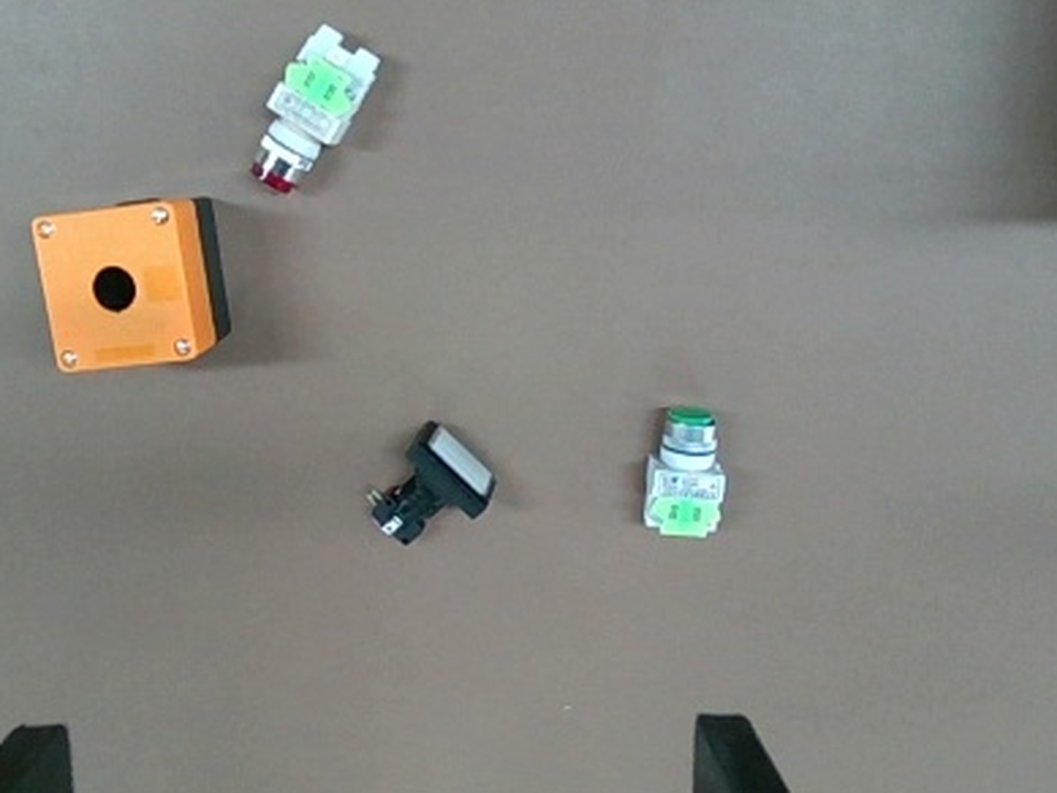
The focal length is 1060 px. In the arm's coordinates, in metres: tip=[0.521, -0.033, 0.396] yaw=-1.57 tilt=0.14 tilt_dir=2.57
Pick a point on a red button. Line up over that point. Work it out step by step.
Red button: pixel (319, 104)
Spot straight below the gripper: (494, 304)
Offset right in the image ≈ -0.085 m
Offset up in the image ≈ 0.105 m
Image right, in the arm's axes = (cos(yaw), sin(yaw)) = (cos(-1.57), sin(-1.57)) = (0.001, -1.000)
Image up, in the arm's axes = (-sin(yaw), cos(yaw)) = (1.000, 0.001)
Move = offset right × image right + offset up × image up = -0.085 × (0.001, -1.000) + 0.105 × (1.000, 0.001) = (0.105, 0.085) m
Goal = tip + move = (0.521, -0.033) + (0.105, 0.085) = (0.626, 0.052) m
Distance to move = √(0.105² + 0.085²) = 0.135 m
Lined up already (within 0.02 m)? 0.135 ≥ 0.02, so no
